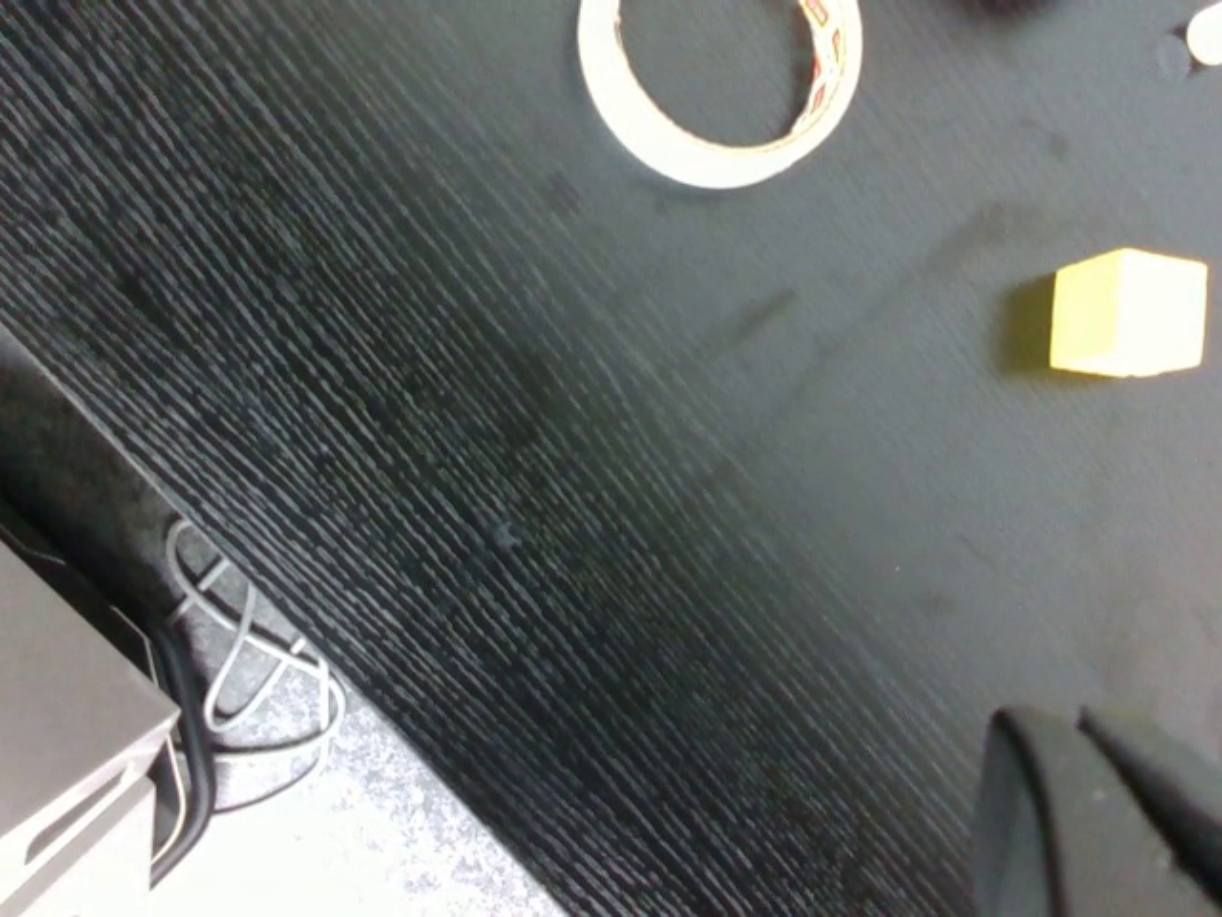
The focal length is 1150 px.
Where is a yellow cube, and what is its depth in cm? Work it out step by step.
Pixel: (1127, 306)
Opposite edges: (1125, 375), (1134, 249)
Span in the image = √((1134 - 1125)² + (375 - 249)²) = 126 px
Actual span ≈ 4.5 cm
Depth = focal length × actual span / span in the image = 1150 × 4.5 / 126 = 41.1 cm
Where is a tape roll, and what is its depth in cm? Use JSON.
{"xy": [684, 157], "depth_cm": 38.5}
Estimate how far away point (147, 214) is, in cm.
34.0
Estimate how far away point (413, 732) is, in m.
0.36
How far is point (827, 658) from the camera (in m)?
0.41
